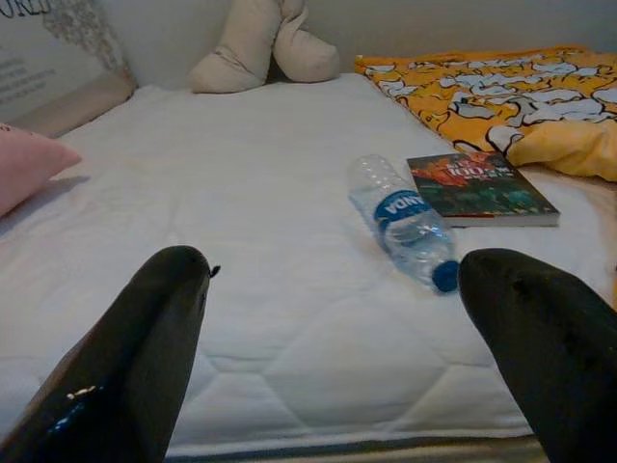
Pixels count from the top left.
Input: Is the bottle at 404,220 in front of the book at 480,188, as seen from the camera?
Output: Yes.
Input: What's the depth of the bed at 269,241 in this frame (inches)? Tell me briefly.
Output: 17.6 inches, roughly.
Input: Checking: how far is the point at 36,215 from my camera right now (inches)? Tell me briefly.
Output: Maybe 21.3 inches.
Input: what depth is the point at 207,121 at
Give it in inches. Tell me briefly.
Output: I'd estimate 36.1 inches.
